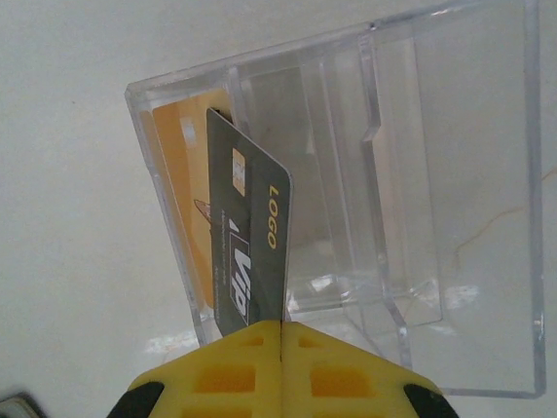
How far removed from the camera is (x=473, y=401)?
0.178 metres

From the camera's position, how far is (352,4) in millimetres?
134

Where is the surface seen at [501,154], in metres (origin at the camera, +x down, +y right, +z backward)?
(-0.021, 0.084, -0.143)

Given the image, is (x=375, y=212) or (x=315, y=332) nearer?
(x=315, y=332)

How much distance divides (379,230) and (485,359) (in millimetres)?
78

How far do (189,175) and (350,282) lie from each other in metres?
0.082

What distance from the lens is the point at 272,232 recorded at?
9.4 cm

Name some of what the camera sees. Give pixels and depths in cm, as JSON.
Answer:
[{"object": "dark grey card", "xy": [250, 233], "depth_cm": 10.7}]

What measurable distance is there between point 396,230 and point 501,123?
5.5 centimetres

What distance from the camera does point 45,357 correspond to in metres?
0.199

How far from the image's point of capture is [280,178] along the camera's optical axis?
3.45 inches

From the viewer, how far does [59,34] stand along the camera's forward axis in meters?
0.149

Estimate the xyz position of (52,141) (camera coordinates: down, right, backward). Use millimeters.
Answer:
(-29, -97, -162)

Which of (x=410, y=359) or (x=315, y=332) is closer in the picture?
(x=315, y=332)

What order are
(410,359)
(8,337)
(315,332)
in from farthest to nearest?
(8,337) > (410,359) > (315,332)

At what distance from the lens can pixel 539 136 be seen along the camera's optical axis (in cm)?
14.0

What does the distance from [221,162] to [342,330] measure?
3.91 inches

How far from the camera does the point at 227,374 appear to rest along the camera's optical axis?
0.236ft
